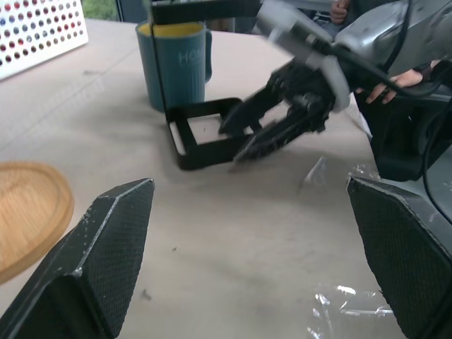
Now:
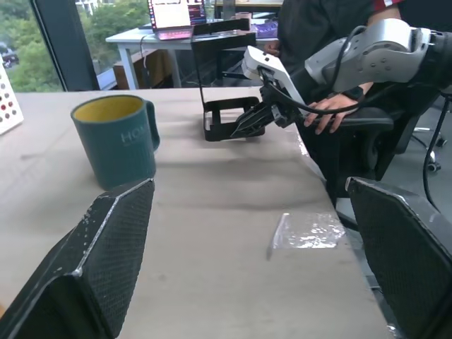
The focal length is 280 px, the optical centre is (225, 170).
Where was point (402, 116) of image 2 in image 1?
out of view
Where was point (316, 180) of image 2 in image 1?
[361, 134]
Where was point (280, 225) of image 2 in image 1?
[316, 165]
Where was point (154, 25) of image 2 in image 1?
out of view
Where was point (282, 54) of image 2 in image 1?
[349, 14]
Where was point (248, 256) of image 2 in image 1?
[280, 185]
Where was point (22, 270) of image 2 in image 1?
[79, 160]
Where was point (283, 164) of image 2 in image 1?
[330, 115]
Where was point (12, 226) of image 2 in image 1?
[73, 125]
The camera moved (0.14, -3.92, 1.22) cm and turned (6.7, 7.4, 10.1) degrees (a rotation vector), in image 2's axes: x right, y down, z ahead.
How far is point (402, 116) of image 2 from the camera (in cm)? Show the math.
Same point in image 1: out of view, so can't triangulate
Depth ≈ 84.8 cm
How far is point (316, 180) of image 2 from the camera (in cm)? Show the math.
Same point in image 1: (361, 134)
Lens distortion: small
Corrected for the turn = (361, 134) rotated by (-6.7, -7.4, -10.1) degrees = (313, 149)
Disparity in y = 149 − 180 = -31 px
Pixels from centre = 149 − 170 = -21 px
Depth = (focal length × move down − pixels from centre × move ahead) ÷ disparity = (280 × (-3.92) − (-21) × 1.22) ÷ (-31) = (-1097.6 − (-25.62)) ÷ (-31) = -1071.98 ÷ (-31) = 34.6 cm
